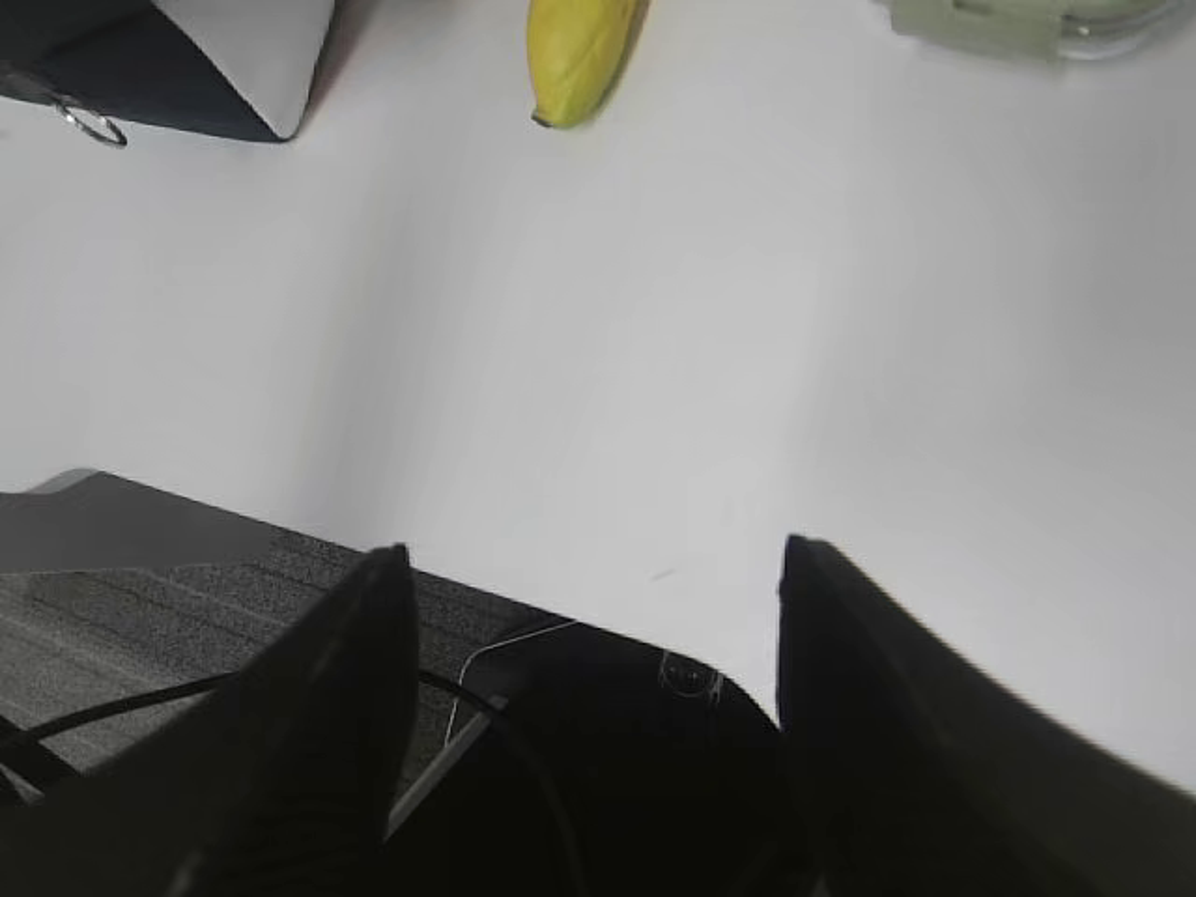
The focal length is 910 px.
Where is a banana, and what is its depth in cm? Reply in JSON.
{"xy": [580, 38], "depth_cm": 32.6}
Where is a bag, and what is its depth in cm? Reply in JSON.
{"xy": [210, 66], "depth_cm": 35.9}
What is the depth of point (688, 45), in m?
0.341
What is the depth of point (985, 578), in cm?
27.9
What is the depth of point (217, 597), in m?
1.362
